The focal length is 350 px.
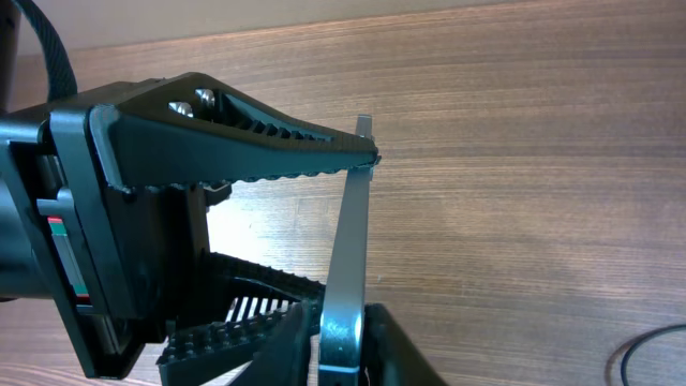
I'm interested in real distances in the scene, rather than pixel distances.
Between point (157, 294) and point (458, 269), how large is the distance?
0.314 m

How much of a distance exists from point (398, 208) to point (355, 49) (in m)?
0.248

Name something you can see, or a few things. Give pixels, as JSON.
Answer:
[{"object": "phone", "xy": [348, 224]}]

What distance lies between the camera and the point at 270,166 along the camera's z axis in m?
0.106

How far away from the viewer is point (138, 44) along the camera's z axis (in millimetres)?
596

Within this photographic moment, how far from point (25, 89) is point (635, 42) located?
946 mm

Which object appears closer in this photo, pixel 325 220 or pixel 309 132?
pixel 309 132

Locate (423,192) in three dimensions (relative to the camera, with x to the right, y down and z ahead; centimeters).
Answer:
(9.9, 0.0, 40.8)

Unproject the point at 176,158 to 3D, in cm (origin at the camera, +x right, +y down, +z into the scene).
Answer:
(-4.5, -0.9, 9.5)

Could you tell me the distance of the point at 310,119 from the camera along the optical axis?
1.554ft

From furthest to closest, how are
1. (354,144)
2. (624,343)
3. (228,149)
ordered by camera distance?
(624,343) → (354,144) → (228,149)

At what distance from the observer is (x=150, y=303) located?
123 millimetres

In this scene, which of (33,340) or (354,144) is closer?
(354,144)

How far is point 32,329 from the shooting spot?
1.450ft

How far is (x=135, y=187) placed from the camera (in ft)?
0.310

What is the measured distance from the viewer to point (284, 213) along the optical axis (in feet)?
1.417

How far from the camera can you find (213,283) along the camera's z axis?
0.163 meters

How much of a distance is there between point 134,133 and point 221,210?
1.238ft
